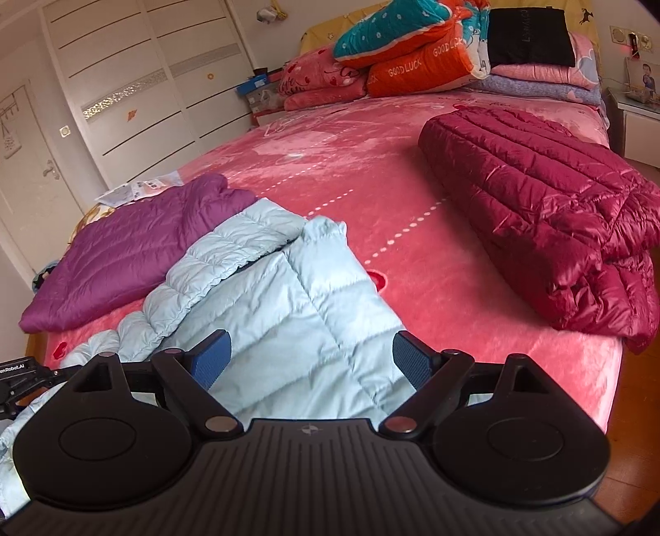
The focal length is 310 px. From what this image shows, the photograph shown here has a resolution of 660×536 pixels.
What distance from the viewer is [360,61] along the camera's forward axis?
3.364 feet

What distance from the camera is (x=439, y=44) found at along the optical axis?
739mm

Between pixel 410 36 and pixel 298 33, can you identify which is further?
pixel 298 33

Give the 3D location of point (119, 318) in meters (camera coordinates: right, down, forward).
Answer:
(-0.279, 0.072, 0.356)

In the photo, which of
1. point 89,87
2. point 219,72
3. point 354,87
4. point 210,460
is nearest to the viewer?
point 210,460

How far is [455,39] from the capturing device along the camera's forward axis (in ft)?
2.269

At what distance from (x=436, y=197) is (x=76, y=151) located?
2.341 m

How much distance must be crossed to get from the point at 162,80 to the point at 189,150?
2.131 feet

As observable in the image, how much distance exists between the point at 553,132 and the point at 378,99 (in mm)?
958

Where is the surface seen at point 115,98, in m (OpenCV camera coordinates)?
(-1.512, -1.247, 1.633)

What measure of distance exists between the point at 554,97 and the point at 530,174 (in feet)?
2.573

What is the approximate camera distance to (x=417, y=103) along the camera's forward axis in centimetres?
91.6

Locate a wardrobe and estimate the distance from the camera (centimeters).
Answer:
(132, 83), 167.4 centimeters

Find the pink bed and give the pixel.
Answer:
[371, 173]

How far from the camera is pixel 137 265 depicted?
383 mm

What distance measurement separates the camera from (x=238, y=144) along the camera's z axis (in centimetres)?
137.6

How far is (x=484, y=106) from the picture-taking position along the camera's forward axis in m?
0.739

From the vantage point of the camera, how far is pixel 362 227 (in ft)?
1.375

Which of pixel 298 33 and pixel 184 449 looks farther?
pixel 298 33
